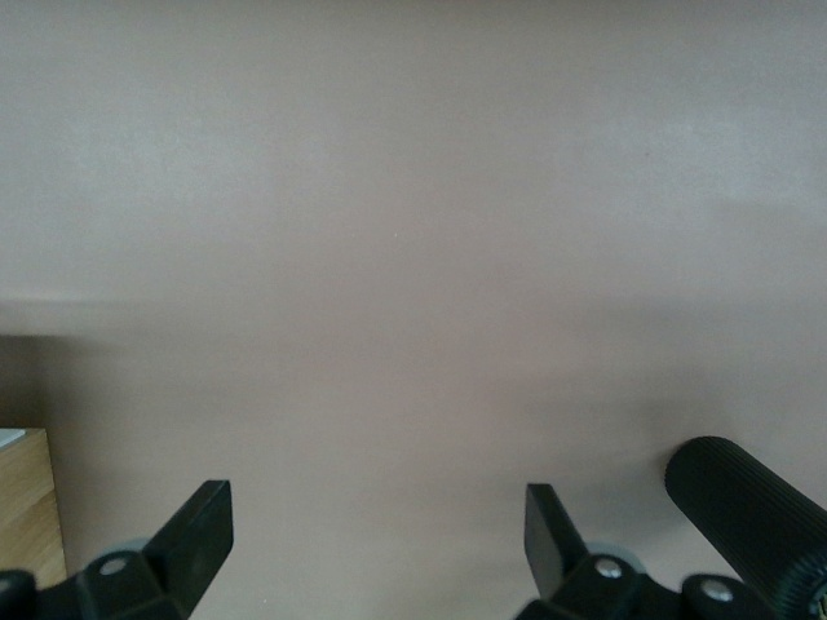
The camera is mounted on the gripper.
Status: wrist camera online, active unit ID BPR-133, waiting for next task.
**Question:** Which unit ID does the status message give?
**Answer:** The status message gives the unit ID as BPR-133.

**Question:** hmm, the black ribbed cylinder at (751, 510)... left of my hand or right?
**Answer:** right

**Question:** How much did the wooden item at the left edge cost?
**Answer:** Can't tell from the photo.

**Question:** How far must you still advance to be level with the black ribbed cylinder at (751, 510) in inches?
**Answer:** 10.4

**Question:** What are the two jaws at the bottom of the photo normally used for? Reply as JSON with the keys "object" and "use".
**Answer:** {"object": "gripper jaws", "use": "grasping and holding things"}

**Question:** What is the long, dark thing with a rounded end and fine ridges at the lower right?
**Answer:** It is a black ribbed cylinder, though its exact purpose isn't clear.

